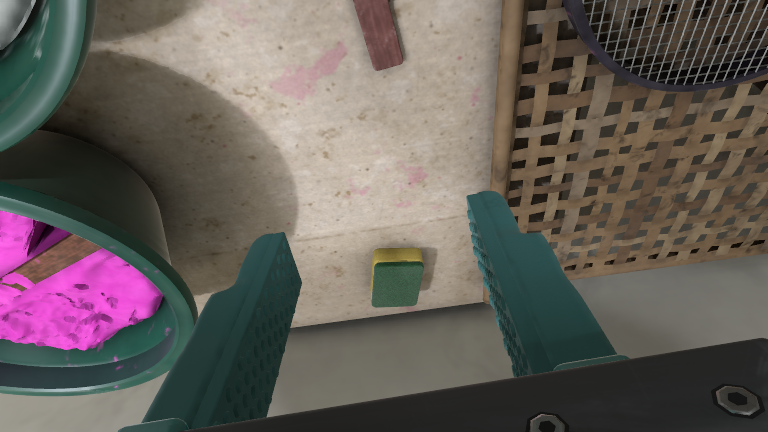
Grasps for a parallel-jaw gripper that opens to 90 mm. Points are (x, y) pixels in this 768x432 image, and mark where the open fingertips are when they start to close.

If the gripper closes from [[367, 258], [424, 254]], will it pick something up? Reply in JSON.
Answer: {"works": true}

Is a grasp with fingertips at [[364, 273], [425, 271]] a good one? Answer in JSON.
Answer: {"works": true}

